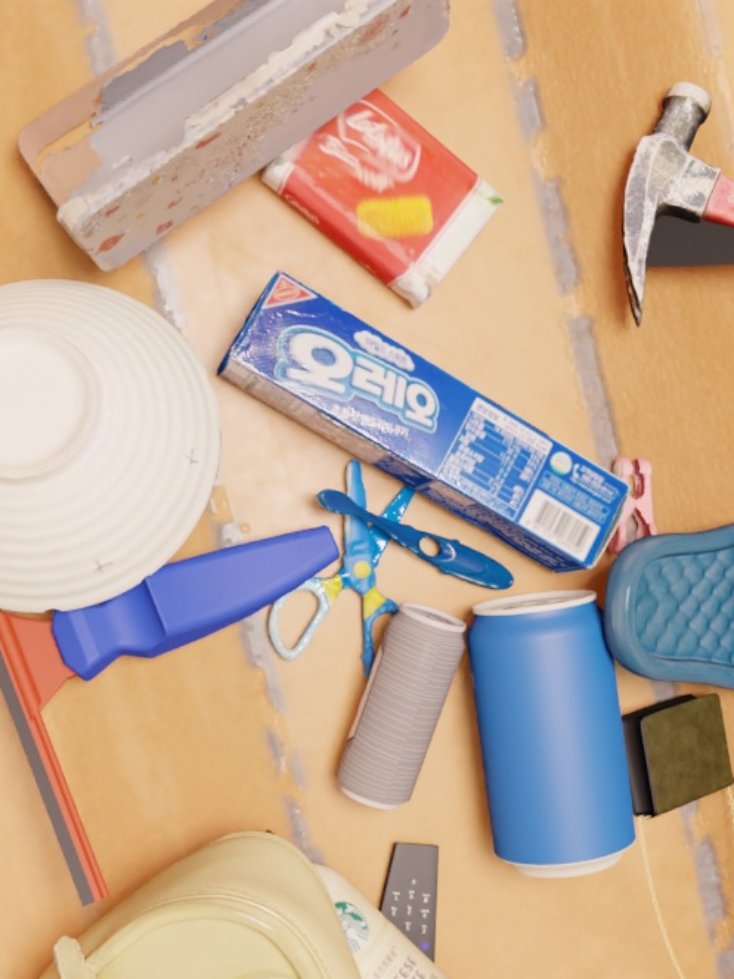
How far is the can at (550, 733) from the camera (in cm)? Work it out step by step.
Edge pixels: (532, 594), (570, 876)
Real size parallel to the image plane ~ 15.7 cm
Size in pixels = sqrt((570 - 532)**2 + (876 - 594)**2) = 285 px
Focal length ~ 1360 px
Distance from the camera = focal length * real size / size in pixels = 1360 * 15.7 / 285 = 74.9 cm
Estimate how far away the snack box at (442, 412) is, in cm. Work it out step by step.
Edge pixels: (243, 320), (609, 539)
Real size parallel to the image plane ~ 23.0 cm
Size in pixels = sqrt((609 - 243)**2 + (539 - 320)**2) = 427 px
Distance from the camera = focal length * real size / size in pixels = 1360 * 23.0 / 427 = 73.3 cm
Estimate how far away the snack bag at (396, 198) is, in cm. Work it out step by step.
Edge pixels: (314, 132), (460, 257)
Real size parallel to the image plane ~ 10.5 cm
Size in pixels = sqrt((460 - 314)**2 + (257 - 132)**2) = 192 px
Distance from the camera = focal length * real size / size in pixels = 1360 * 10.5 / 192 = 74.4 cm
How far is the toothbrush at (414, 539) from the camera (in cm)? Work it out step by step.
Edge pixels: (316, 500), (512, 582)
Real size parallel to the image plane ~ 11.8 cm
Size in pixels = sqrt((512 - 316)**2 + (582 - 500)**2) = 212 px
Distance from the camera = focal length * real size / size in pixels = 1360 * 11.8 / 212 = 75.7 cm
